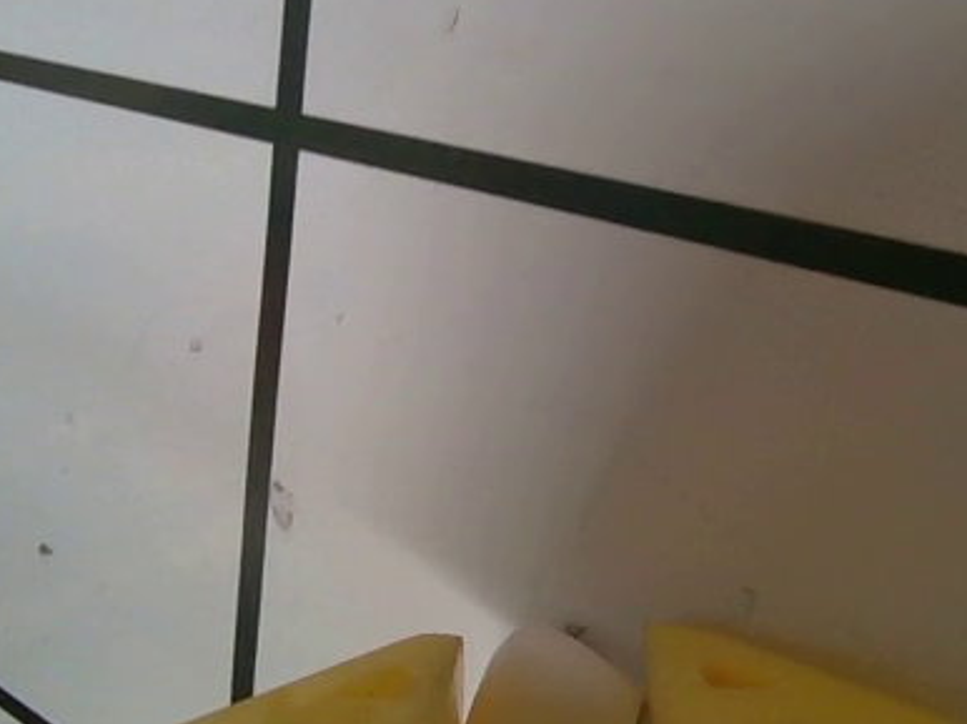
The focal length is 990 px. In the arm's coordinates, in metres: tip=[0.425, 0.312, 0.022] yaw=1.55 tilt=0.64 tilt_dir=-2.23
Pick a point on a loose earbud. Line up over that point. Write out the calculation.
Loose earbud: at (547, 715)
Spot straight below the gripper: (555, 681)
Gap right in the picture ≈ -0.001 m
Gap up in the picture ≈ -0.004 m
Picture right, in the arm's axes = (cos(yaw), sin(yaw)) = (cos(1.55), sin(1.55)) = (0.021, 1.000)
Picture up, in the arm's axes = (-sin(yaw), cos(yaw)) = (-1.000, 0.021)
Move = gap right · picture right + gap up · picture up = -0.001 · (0.021, 1.000) + (-0.004) · (-1.000, 0.021) = (0.004, -0.001) m
Target = tip + move = (0.425, 0.312) + (0.004, -0.001) = (0.429, 0.311) m
Length of the move = √(0.004² + (-0.001)²) = 0.004 m
Lined up before moving (within 0.02 m)? 0.004 < 0.02, so yes
